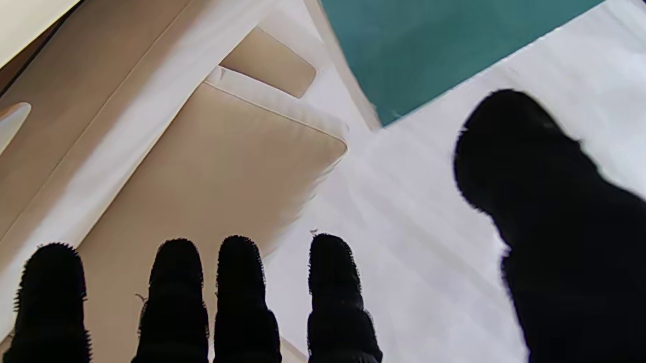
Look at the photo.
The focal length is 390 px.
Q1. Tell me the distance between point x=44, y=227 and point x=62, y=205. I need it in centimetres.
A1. Roughly 2.9 cm.

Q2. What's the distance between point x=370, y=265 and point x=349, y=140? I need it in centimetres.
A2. Roughly 17.6 cm.

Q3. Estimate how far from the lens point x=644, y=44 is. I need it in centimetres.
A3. Roughly 96.8 cm.

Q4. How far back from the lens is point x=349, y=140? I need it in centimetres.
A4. Roughly 56.1 cm.

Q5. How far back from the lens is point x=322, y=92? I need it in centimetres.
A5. Roughly 55.6 cm.

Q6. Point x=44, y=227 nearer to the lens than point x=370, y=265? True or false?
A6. True.

